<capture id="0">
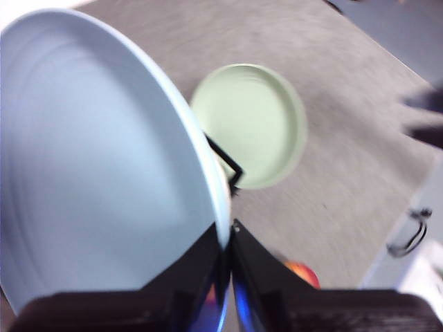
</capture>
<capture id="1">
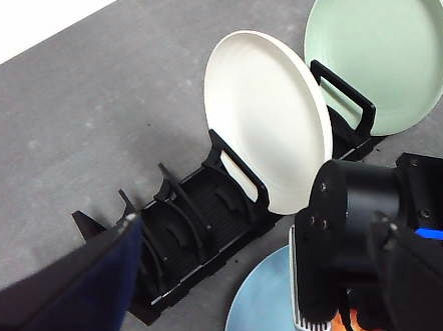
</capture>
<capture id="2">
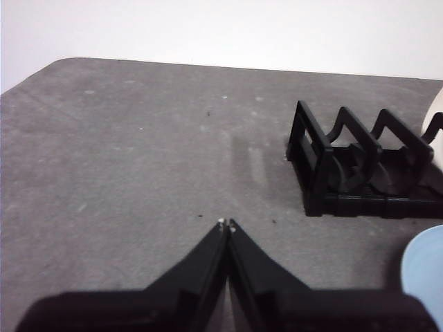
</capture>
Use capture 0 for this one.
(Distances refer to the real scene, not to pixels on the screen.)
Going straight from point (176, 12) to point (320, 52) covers 0.36 m.
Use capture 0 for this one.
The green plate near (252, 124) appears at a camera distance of 0.51 m.
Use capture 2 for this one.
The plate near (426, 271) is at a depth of 0.27 m.
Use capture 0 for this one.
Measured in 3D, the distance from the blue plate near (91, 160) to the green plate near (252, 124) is 0.37 m.
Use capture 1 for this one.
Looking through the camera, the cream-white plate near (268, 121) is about 0.50 m away.
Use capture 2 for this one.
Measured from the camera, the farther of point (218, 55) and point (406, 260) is point (218, 55).
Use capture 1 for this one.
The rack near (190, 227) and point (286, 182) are 0.12 m apart.
